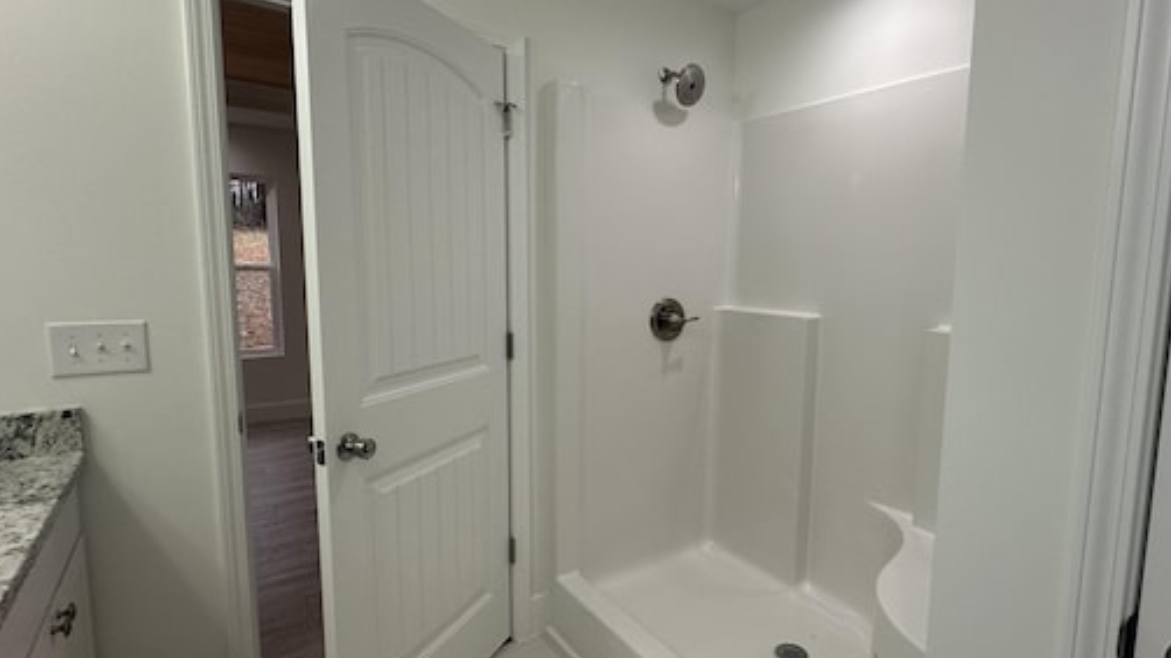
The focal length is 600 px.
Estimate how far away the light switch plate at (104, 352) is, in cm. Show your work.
Opposite edges: (48, 351), (149, 346)
Physical size ≈ 22.4 cm
Size in pixels = √((149 − 48)² + (351 − 346)²) = 101 px
Depth = focal length × physical size / size in pixels = 600 × 22.4 / 101 = 133.1 cm
